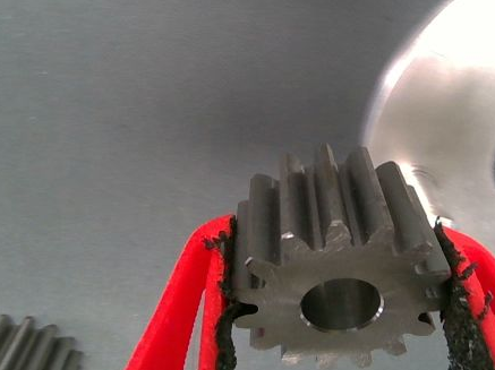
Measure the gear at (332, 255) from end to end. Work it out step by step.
Physical size ≈ 4.0 cm
Edge pixels: (235, 250), (447, 263)
Size in pixels = √((447 − 235)² + (263 − 250)²) = 212 px
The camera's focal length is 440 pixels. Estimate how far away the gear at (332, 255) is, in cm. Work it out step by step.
Depth = focal length × physical size ÷ size in pixels = 440 × 4.0 ÷ 212 = 8.3 cm
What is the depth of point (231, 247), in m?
0.086
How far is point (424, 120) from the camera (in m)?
0.143
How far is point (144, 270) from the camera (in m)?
0.178
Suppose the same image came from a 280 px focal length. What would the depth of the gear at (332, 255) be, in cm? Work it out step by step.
Depth = focal length × physical size ÷ size in pixels = 280 × 4.0 ÷ 212 = 5.3 cm
